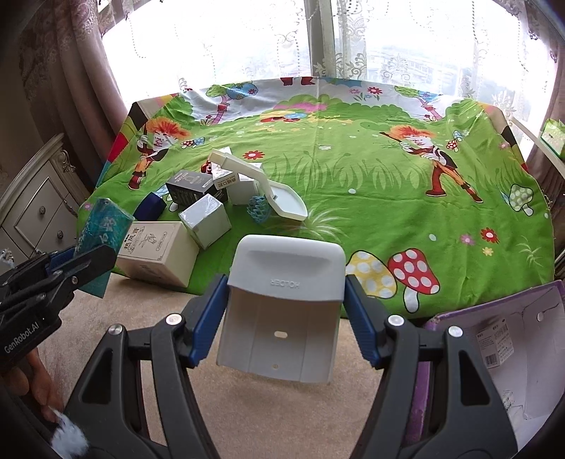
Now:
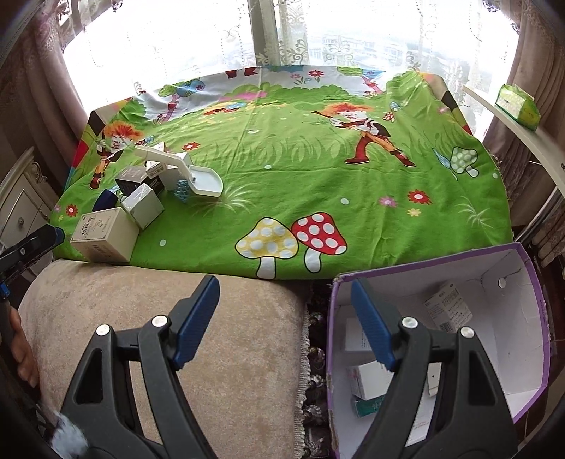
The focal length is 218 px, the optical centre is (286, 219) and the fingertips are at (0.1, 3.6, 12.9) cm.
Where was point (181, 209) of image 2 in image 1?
[254, 230]
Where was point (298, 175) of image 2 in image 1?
[384, 205]
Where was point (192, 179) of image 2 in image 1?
[274, 197]
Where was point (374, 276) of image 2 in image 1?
[459, 315]
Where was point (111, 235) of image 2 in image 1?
[170, 257]
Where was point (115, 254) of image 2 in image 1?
[170, 277]
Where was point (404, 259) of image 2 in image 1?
[483, 298]
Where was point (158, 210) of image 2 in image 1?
[223, 228]
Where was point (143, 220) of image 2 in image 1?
[206, 238]
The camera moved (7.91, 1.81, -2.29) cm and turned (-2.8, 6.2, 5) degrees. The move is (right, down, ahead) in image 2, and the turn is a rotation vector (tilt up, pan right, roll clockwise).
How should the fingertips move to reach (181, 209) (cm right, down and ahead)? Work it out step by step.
In image 1: (254, 230)
Lens distortion: too large to triangulate
Depth ≈ 27.1 cm
Right of the camera ≈ -14.2 cm
Down from the camera ≈ -1.4 cm
From the fingertips = (right, down, depth) − fingertips = (-14.2, -1.4, 27.1) − (0.1, 3.6, 12.9) = (-14.3, -5.0, 14.2) cm
Would closing now pinch that exact spot? no
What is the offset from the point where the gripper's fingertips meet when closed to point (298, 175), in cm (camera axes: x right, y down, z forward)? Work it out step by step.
In image 1: (384, 205)
Lens distortion: too large to triangulate
Depth ≈ 29.2 cm
Right of the camera = (x − centre x) × depth / focal length = (298 − 286) × 29.2 / 218 = 1.6 cm
Down from the camera = (y − centre y) × depth / focal length = (175 − 219) × 29.2 / 218 = -5.9 cm
From the fingertips = (right, down, depth) − fingertips = (1.6, -5.9, 29.2) − (0.1, 3.6, 12.9) = (1.5, -9.5, 16.3) cm
Would closing now pinch that exact spot? no
